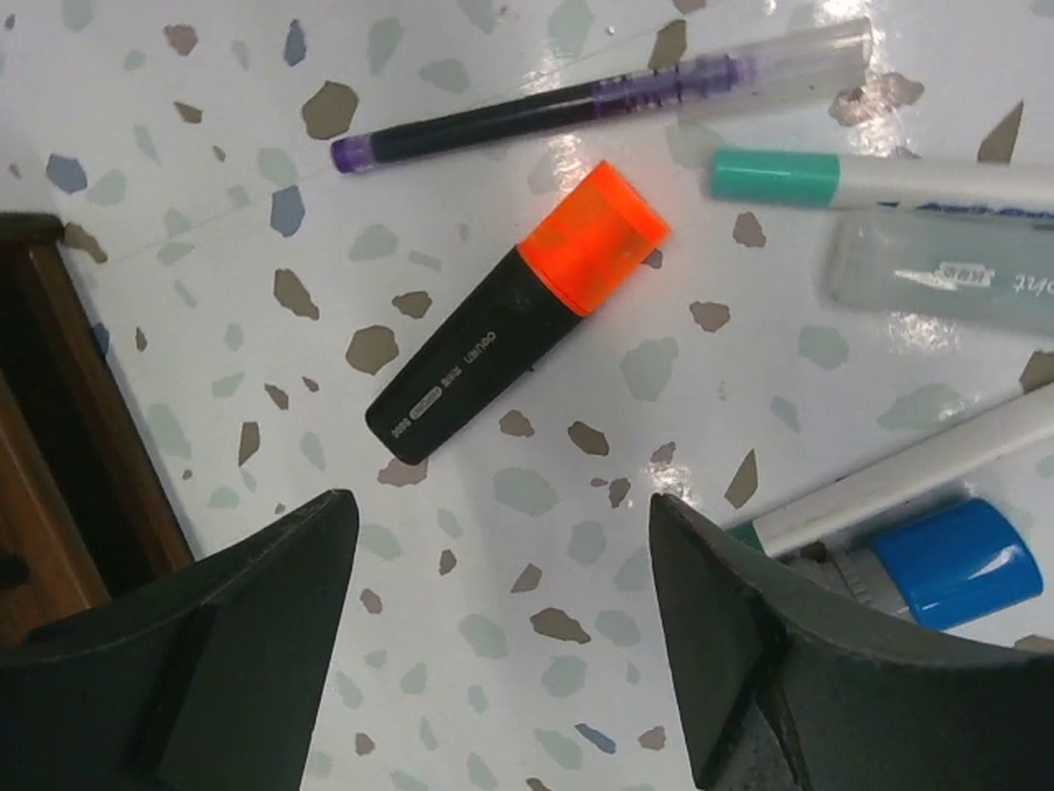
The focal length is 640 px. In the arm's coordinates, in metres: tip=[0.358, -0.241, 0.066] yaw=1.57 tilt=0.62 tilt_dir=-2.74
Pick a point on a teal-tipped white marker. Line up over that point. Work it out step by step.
Teal-tipped white marker: pixel (1018, 424)
Going straight down, the gripper lands at: (555, 434)
Gap right in the image ≈ 0.123 m
Gap up in the image ≈ 0.015 m
Image right, in the arm's axes = (cos(yaw), sin(yaw)) = (cos(1.57), sin(1.57)) = (0.001, 1.000)
Image up, in the arm's axes = (-sin(yaw), cos(yaw)) = (-1.000, 0.001)
Move = gap right × image right + gap up × image up = 0.123 × (0.001, 1.000) + 0.015 × (-1.000, 0.001) = (-0.015, 0.123) m
Goal = tip + move = (0.358, -0.241) + (-0.015, 0.123) = (0.343, -0.118) m
Distance to move = √((-0.015)² + 0.123²) = 0.124 m
Lined up before moving (within 0.02 m)? 0.124 ≥ 0.02, so no
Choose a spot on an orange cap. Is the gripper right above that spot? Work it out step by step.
Orange cap: pixel (601, 229)
Going straight down, the gripper lands at: (555, 434)
Gap right in the image ≈ 0.015 m
Gap up in the image ≈ 0.061 m
Image right, in the arm's axes = (cos(yaw), sin(yaw)) = (cos(1.57), sin(1.57)) = (0.001, 1.000)
Image up, in the arm's axes = (-sin(yaw), cos(yaw)) = (-1.000, 0.001)
Move = gap right × image right + gap up × image up = 0.015 × (0.001, 1.000) + 0.061 × (-1.000, 0.001) = (-0.061, 0.015) m
Goal = tip + move = (0.358, -0.241) + (-0.061, 0.015) = (0.297, -0.226) m
Distance to move = √((-0.061)² + 0.015²) = 0.063 m
Lined up (within 0.02 m)? 0.063 ≥ 0.02, so no
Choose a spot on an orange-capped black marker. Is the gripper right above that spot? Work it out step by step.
Orange-capped black marker: pixel (557, 276)
Going straight down, the gripper lands at: (555, 434)
Gap right in the image ≈ 0.004 m
Gap up in the image ≈ 0.049 m
Image right, in the arm's axes = (cos(yaw), sin(yaw)) = (cos(1.57), sin(1.57)) = (0.001, 1.000)
Image up, in the arm's axes = (-sin(yaw), cos(yaw)) = (-1.000, 0.001)
Move = gap right × image right + gap up × image up = 0.004 × (0.001, 1.000) + 0.049 × (-1.000, 0.001) = (-0.049, 0.004) m
Goal = tip + move = (0.358, -0.241) + (-0.049, 0.004) = (0.309, -0.237) m
Distance to move = √((-0.049)² + 0.004²) = 0.049 m
Lined up (within 0.02 m)? 0.049 ≥ 0.02, so no
